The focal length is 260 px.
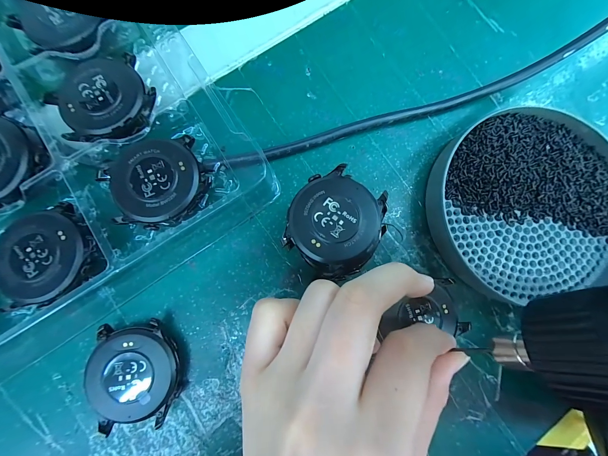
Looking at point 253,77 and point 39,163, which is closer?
point 39,163

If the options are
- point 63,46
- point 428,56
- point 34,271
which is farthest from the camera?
point 428,56

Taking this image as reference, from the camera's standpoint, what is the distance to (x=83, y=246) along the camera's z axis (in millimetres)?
126

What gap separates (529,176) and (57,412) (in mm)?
286

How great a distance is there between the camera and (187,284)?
0.146 meters

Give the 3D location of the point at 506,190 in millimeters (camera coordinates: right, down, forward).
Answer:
(116, -22, 150)

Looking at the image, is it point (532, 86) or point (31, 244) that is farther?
point (532, 86)

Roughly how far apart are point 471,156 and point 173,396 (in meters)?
0.207

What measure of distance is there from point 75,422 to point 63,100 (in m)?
0.167

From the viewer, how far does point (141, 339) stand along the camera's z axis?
13.2 centimetres

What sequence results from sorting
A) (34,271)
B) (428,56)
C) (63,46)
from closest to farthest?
(34,271) → (63,46) → (428,56)

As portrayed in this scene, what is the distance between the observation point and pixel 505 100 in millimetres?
171

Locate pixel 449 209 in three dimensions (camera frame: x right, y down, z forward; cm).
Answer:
(8.5, -1.1, 15.2)

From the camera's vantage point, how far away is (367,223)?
12.5cm

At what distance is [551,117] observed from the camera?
15.6cm

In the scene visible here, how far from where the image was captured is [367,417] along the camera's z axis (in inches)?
3.14

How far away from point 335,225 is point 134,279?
115 millimetres

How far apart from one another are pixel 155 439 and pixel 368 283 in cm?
14.0

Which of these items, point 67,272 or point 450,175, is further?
point 450,175

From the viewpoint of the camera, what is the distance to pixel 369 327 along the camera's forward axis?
9.2cm

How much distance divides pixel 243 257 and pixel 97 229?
0.245ft

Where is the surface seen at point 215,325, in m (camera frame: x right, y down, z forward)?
(-0.049, 0.054, 0.144)

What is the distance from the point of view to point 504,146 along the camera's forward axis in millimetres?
150
